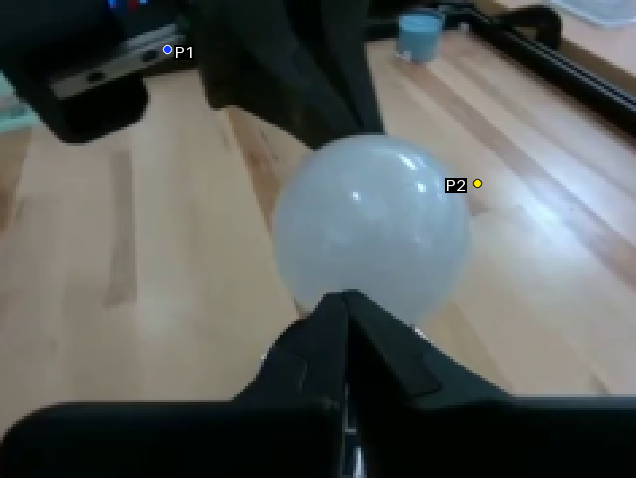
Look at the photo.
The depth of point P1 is 15.8 centimetres.
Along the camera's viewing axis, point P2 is 33.8 centimetres out.
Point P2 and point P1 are 25.7 centimetres apart.
